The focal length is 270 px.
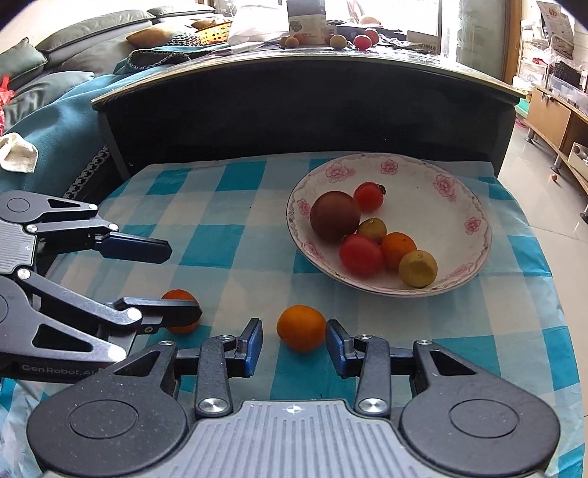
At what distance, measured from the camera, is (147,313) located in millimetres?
133

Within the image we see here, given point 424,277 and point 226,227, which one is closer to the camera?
point 424,277

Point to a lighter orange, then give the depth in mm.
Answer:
(301, 328), 169 mm

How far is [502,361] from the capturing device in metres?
0.15

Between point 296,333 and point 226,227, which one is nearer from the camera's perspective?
point 296,333

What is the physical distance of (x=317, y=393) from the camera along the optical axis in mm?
163

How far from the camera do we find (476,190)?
25.8 centimetres

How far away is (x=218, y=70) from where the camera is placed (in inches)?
10.37

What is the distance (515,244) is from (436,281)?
0.13m

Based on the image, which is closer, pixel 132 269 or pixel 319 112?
pixel 132 269

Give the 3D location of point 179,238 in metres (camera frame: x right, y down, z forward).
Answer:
(-0.121, -0.022, 0.271)

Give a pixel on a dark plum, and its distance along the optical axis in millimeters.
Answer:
[334,217], 212 millimeters

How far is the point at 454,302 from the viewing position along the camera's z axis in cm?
18.9

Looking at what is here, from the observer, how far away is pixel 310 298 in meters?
0.21

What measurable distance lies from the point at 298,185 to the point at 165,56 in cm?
69.5

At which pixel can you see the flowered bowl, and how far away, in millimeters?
[474,224], 205 millimeters

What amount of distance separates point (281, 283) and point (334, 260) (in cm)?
4.8

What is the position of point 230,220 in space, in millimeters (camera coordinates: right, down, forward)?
(-67, -41, 280)

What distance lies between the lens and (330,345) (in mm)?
118

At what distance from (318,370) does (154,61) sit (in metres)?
0.83
